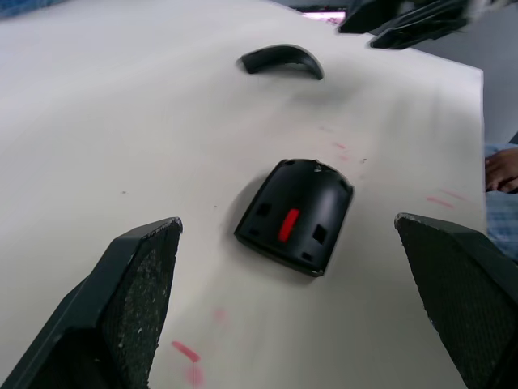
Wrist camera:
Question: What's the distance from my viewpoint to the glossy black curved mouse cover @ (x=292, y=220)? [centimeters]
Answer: About 18.7 cm.

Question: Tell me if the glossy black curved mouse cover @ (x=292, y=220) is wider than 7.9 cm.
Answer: Nope

